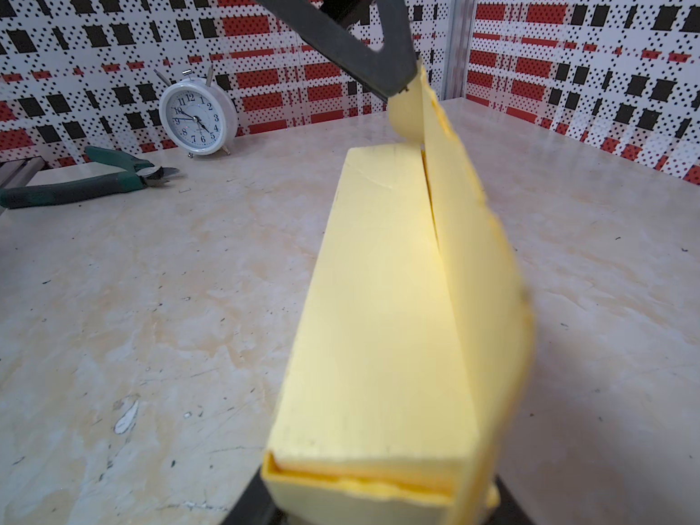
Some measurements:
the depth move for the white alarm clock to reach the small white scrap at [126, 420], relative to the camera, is closer
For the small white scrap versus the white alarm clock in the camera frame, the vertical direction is down.
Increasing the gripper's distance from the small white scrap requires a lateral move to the right.
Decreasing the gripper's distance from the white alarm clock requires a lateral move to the left.
